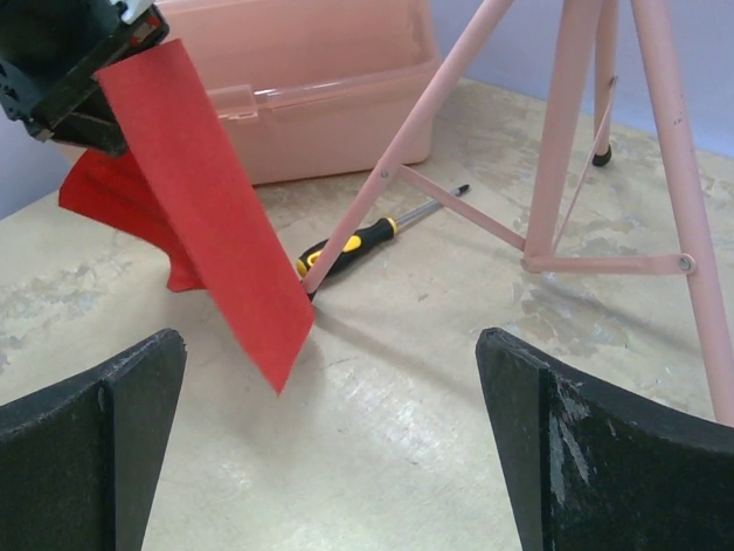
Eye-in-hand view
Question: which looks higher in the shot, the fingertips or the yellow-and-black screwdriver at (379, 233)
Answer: The yellow-and-black screwdriver at (379, 233)

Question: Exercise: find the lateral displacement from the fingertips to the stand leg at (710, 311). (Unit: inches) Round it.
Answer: 8 inches right

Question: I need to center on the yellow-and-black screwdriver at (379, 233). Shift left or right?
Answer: Right

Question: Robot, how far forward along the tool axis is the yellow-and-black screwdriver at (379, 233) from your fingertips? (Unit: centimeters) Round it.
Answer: About 25 centimeters

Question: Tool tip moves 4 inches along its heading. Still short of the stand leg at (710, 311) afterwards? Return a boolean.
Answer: False

